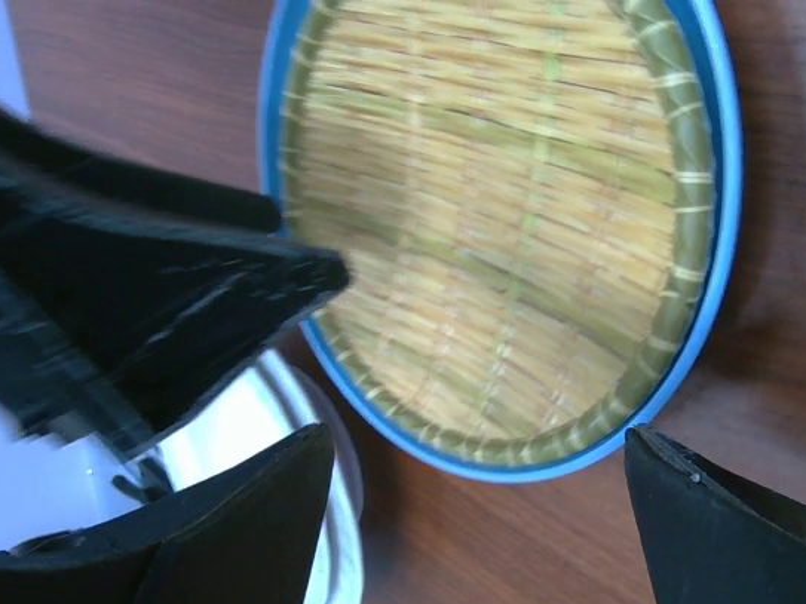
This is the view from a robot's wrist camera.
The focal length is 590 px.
direction to move the light blue plate at x=279, y=51 to reach the woven yellow plate at x=500, y=159, left or right: right
Along the image's vertical axis, the woven yellow plate at x=500, y=159 is displaced from the light blue plate at x=279, y=51 in this direction: down.
